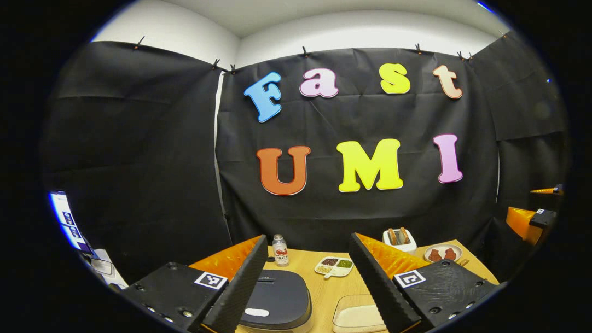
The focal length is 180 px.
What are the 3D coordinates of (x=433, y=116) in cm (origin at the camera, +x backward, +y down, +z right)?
(-66.5, -29.2, 71.0)

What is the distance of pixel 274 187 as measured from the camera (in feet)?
3.08

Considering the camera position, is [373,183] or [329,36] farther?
[329,36]

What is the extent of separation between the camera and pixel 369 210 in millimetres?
771

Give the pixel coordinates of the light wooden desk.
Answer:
(321, 296)

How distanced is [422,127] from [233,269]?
3.138ft

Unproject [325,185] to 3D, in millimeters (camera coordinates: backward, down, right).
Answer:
(-858, 106, 148)

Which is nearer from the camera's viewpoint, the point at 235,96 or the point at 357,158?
the point at 357,158

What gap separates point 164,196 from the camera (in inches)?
27.96

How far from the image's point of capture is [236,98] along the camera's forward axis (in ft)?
3.48

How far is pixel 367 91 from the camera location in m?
0.81

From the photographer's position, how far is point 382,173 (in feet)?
2.51

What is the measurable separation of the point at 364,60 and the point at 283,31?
100.1 centimetres

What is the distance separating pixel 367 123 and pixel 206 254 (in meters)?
1.28

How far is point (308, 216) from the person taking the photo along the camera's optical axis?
0.86 m

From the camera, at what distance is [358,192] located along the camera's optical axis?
0.80 metres

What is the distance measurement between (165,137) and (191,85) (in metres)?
0.40
